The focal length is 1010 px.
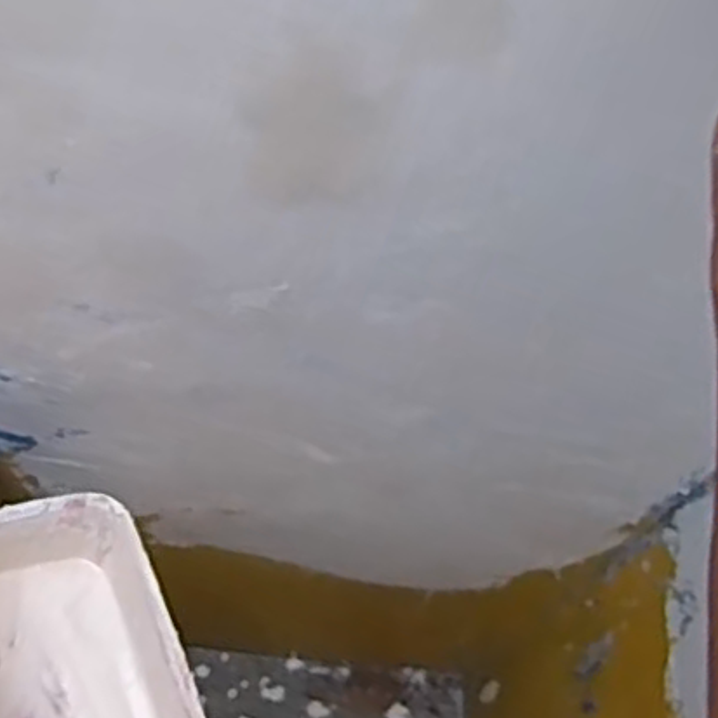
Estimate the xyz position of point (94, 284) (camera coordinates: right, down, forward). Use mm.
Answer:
(-176, -50, 649)

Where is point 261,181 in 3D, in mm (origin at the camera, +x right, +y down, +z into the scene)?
(-54, -95, 543)

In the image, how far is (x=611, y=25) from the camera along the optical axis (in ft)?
1.461

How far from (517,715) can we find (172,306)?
89.3 centimetres

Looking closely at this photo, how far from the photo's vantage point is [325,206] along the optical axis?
0.567m

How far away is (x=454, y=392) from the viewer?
0.754 m

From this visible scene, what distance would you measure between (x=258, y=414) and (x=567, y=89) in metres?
0.416

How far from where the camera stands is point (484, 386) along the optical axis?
74.1 centimetres

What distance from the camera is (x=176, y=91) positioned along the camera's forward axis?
478 millimetres

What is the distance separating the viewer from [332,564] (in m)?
1.160

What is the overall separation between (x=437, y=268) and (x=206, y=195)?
14.8 centimetres

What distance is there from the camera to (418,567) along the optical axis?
115.4 cm

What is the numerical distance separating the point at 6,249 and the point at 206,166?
167mm

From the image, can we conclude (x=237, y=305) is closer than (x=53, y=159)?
No

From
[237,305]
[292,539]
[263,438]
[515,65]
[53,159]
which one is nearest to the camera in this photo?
[515,65]

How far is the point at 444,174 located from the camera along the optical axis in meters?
0.543

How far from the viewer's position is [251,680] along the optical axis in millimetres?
1597

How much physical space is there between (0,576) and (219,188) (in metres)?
0.258

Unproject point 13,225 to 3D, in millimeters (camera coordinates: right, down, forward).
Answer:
(-213, -82, 595)

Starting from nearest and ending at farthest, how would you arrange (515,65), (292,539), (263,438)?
(515,65) → (263,438) → (292,539)

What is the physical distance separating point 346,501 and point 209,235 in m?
0.460

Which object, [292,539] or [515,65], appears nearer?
[515,65]
